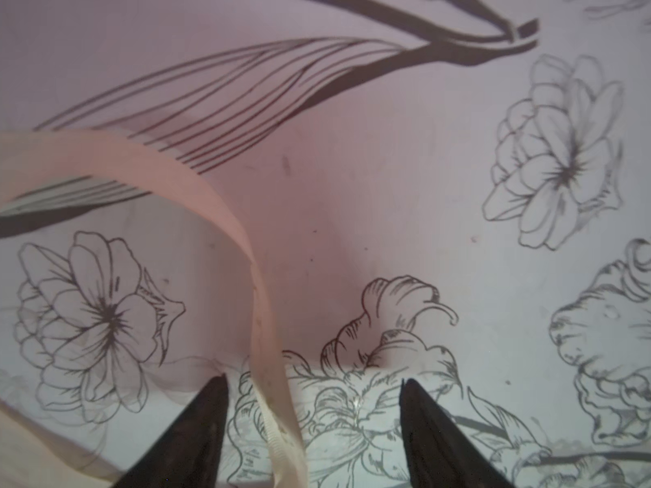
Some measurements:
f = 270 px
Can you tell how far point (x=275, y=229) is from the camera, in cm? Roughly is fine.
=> 10 cm
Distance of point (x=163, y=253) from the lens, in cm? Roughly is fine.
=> 9 cm
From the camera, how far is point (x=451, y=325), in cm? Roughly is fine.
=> 11 cm
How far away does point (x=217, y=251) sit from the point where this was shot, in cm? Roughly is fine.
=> 9 cm
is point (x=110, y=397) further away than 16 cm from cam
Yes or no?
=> No
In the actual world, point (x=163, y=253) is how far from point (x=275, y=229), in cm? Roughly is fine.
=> 4 cm
